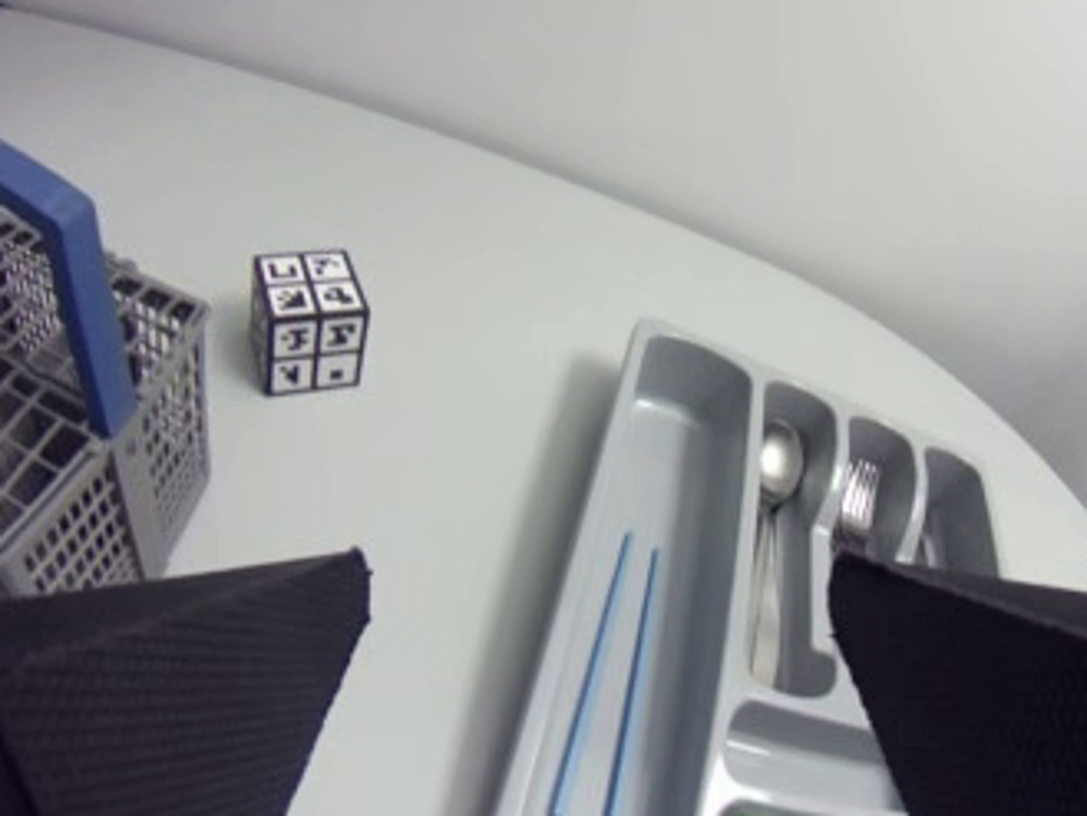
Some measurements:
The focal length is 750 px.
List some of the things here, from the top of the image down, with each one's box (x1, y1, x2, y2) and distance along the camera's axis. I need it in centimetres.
- black and white cube: [251, 251, 370, 396], 39.1 cm
- metal spoon: [750, 420, 806, 687], 49.5 cm
- metal fork: [836, 459, 882, 555], 49.4 cm

